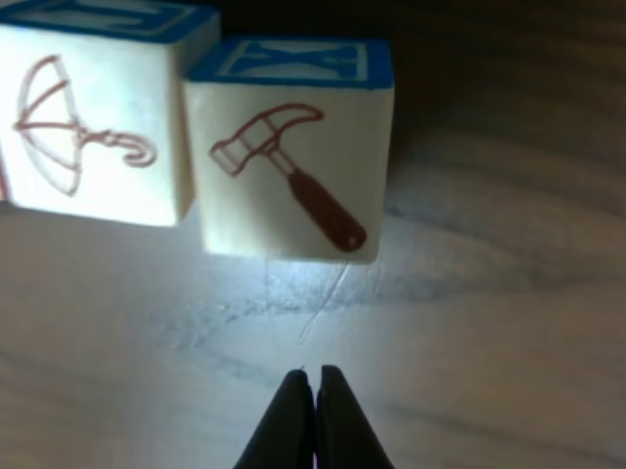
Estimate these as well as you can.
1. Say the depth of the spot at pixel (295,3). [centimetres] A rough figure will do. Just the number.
9
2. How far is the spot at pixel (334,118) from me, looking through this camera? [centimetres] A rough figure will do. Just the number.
7
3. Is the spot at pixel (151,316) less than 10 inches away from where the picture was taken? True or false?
True.
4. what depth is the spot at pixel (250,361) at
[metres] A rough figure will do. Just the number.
0.15
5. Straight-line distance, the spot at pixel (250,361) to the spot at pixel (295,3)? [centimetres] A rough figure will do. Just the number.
10
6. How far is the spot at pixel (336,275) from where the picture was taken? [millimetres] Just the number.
125
